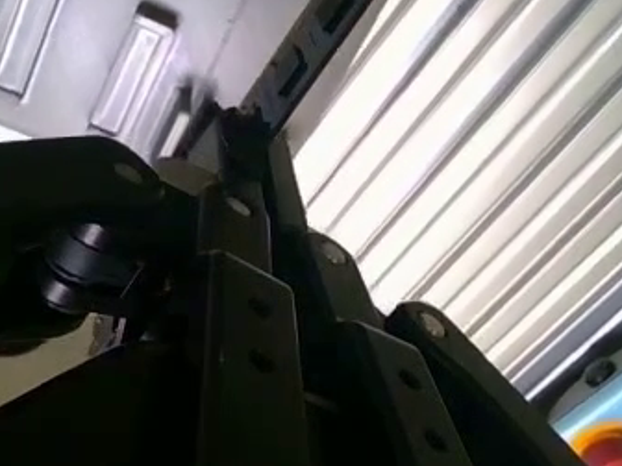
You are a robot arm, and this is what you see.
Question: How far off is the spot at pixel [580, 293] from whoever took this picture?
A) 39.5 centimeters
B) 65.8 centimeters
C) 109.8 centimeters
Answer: A

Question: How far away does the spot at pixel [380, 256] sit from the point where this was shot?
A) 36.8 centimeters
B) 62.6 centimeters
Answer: A

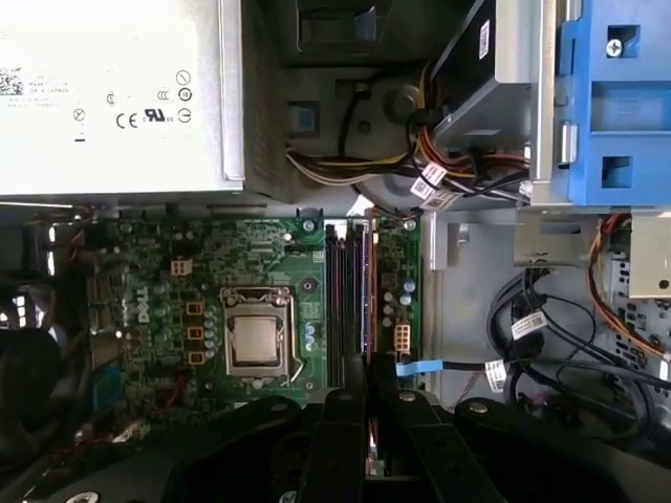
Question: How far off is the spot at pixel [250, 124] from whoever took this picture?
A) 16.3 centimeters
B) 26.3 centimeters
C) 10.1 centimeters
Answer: A

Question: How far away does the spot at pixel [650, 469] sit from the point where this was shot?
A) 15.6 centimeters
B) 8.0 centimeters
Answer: B

